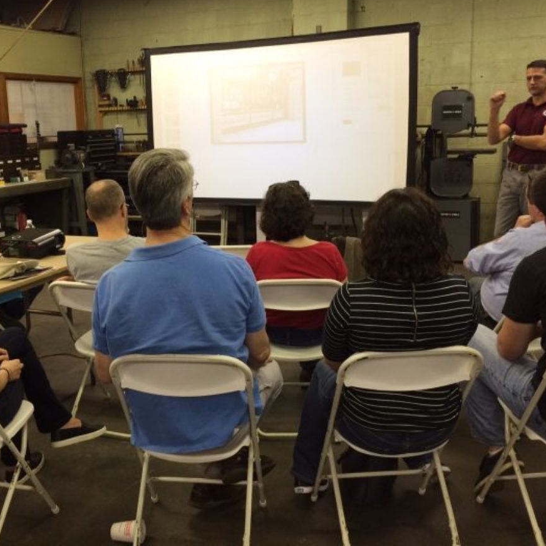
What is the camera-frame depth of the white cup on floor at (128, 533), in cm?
193.3
